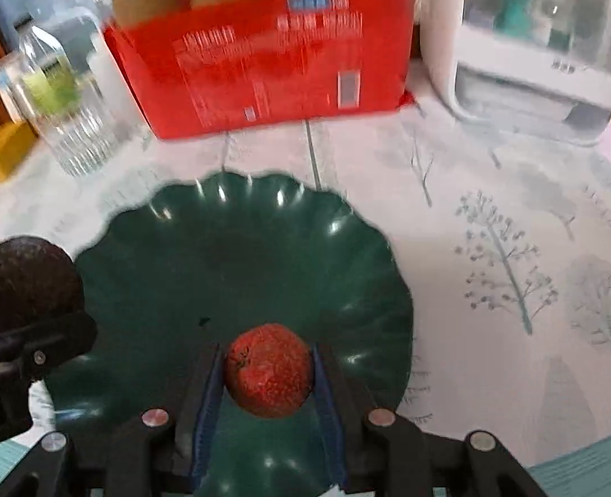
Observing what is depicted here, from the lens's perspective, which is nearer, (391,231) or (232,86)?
(391,231)

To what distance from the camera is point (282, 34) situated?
253 millimetres

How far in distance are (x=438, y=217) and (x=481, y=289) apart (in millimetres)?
70

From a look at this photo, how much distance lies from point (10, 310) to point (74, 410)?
95mm

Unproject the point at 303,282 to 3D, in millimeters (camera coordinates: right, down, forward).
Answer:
(-1, 22, 223)

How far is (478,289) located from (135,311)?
24.1cm

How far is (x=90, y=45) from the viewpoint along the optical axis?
34.7 centimetres

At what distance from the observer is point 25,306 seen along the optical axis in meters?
0.11

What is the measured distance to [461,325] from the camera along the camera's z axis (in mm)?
206

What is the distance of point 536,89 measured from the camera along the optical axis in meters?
0.28

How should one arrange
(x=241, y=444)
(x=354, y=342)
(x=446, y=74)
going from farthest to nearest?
(x=446, y=74)
(x=354, y=342)
(x=241, y=444)

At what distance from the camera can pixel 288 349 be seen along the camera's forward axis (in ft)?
0.34

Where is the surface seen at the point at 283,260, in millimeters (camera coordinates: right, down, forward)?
(-15, 8, 233)

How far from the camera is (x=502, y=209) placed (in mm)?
262

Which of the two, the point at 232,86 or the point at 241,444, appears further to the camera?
the point at 232,86

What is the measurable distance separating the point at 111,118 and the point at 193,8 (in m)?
0.20

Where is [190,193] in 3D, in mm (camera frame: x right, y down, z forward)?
(-90, -44, 258)

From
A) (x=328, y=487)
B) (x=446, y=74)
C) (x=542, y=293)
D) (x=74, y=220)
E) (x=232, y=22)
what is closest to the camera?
(x=328, y=487)

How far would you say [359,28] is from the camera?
10.02 inches

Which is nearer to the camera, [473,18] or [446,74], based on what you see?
[473,18]

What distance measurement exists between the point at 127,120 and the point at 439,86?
0.39 m

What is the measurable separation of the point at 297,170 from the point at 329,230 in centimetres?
9.1

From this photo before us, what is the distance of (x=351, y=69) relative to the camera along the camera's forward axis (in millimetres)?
295
